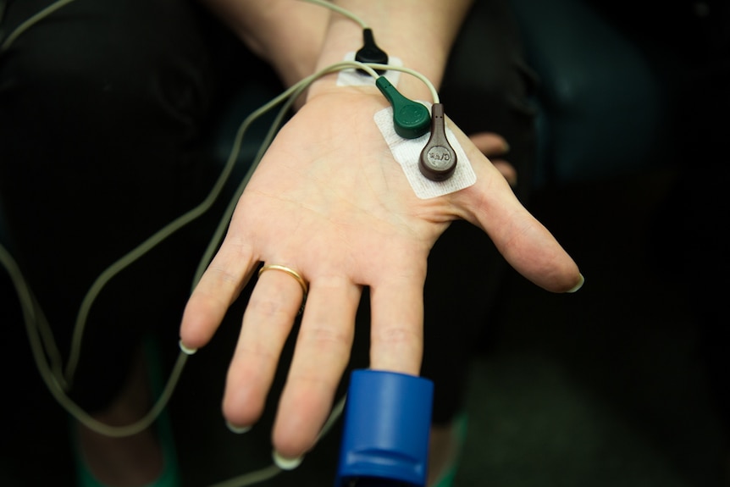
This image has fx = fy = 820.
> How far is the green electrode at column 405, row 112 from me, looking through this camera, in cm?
37 centimeters
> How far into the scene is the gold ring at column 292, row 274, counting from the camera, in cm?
34 centimeters
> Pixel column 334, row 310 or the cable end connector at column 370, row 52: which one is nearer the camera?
Pixel column 334, row 310
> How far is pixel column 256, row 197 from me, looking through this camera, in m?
0.36 meters
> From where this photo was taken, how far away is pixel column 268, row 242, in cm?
35 centimeters
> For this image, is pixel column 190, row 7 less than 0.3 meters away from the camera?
No
